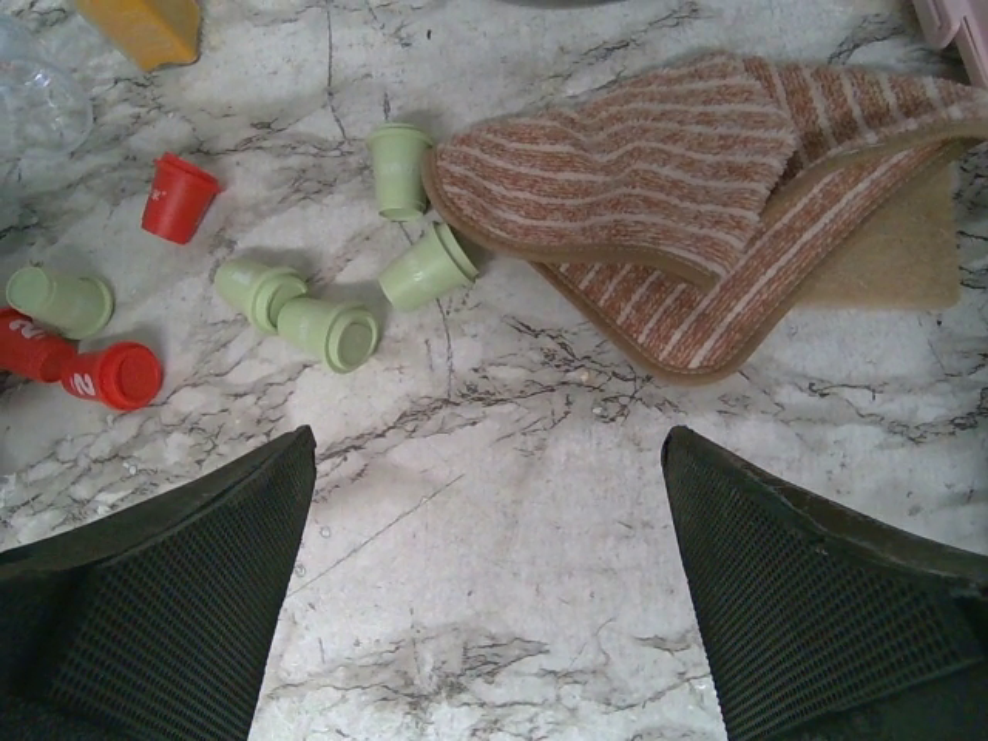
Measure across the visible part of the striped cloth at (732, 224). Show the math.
Actual size ≈ 12.9 cm
Edges: (684, 69), (766, 333)
Apparent size = √((766 - 684)² + (333 - 69)²) = 276 px
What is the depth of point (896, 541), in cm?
8.0
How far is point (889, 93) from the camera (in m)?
0.26
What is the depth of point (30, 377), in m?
0.33
